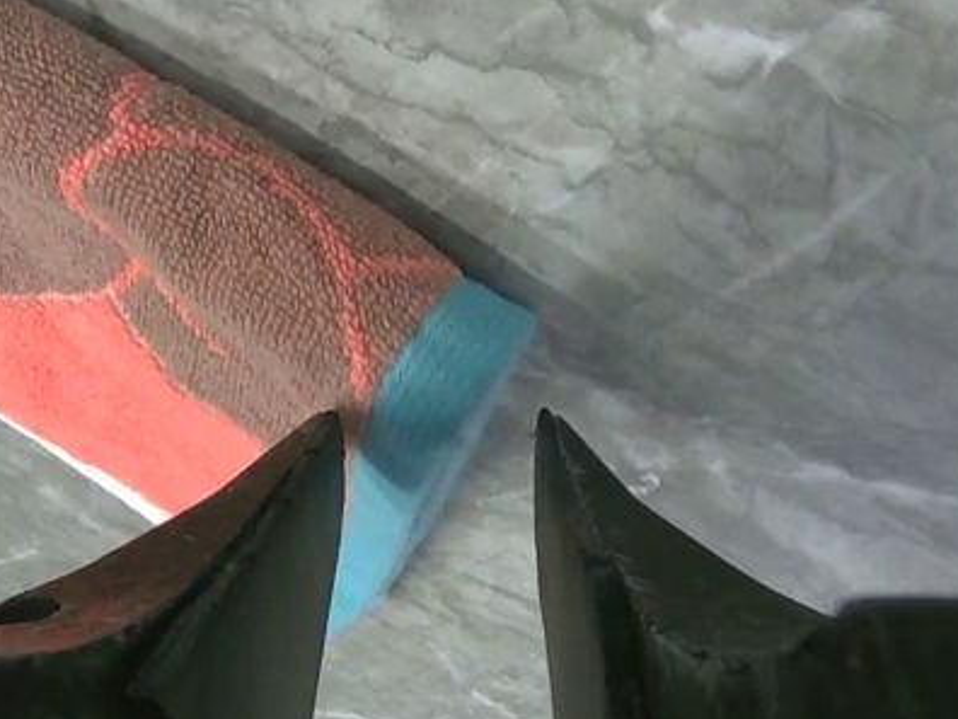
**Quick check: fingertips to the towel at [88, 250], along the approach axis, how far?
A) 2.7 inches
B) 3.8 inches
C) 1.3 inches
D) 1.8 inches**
C) 1.3 inches

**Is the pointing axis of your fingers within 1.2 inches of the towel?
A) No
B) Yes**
A) No

